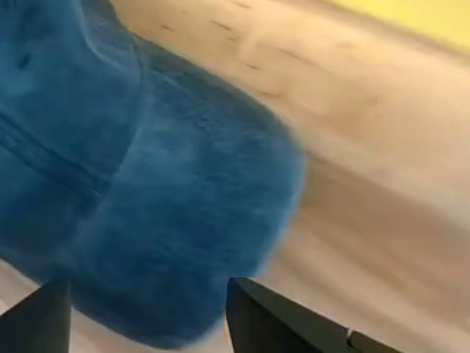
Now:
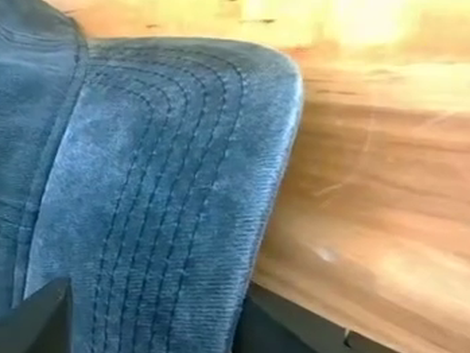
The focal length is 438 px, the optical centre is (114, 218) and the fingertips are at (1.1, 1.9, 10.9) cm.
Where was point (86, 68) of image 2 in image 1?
[149, 76]
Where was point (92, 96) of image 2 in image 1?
[157, 106]
